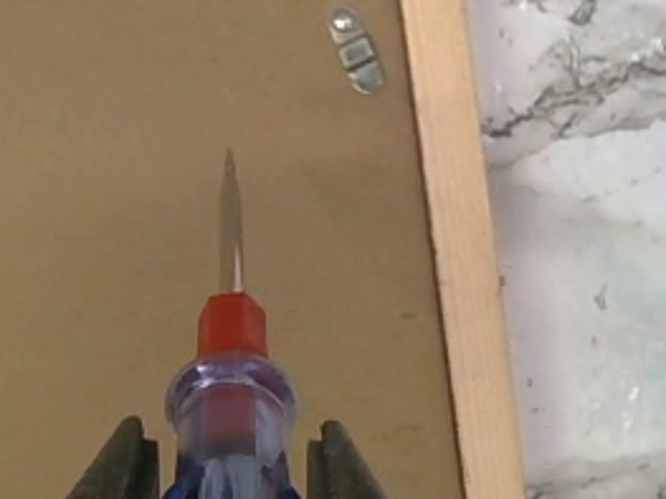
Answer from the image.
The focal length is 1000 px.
- What's the range from the camera to point (373, 338)?
Options: 863 millimeters | 480 millimeters | 267 millimeters
- 267 millimeters
- Am I right that point (153, 467) is closer to the camera than point (548, 320), or not?
Options: Yes | No
- Yes
- how far is point (153, 467) from point (92, 163) in real life
Options: 372 millimeters | 77 millimeters | 169 millimeters | 816 millimeters
- 169 millimeters
